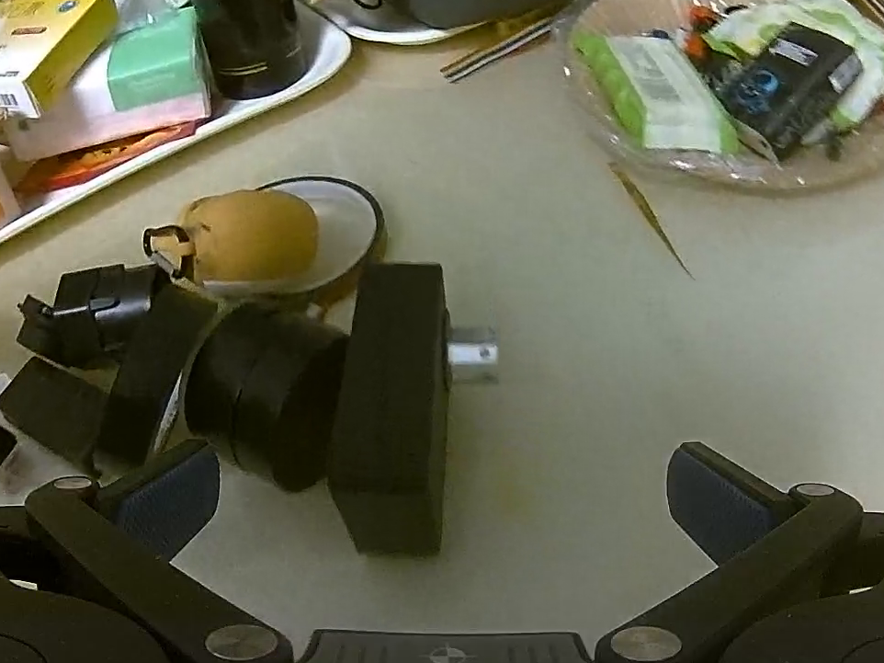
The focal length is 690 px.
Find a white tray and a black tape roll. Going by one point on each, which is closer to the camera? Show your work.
White tray: at (327, 48), depth ≈ 44.6 cm
Black tape roll: at (272, 388), depth ≈ 20.3 cm
Comparison: 20.3 < 44.6
Answer: black tape roll
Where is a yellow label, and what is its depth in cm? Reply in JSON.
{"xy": [37, 44], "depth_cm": 33.4}
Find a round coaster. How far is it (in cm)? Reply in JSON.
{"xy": [345, 231], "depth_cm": 32.1}
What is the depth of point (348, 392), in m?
0.197
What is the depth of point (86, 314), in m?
0.259
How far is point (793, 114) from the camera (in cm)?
30.4
